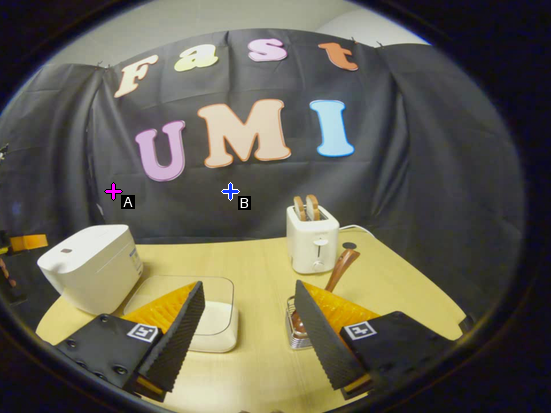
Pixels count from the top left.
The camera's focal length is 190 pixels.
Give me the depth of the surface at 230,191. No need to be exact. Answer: 767 mm
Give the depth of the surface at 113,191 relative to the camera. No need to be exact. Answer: 633 mm
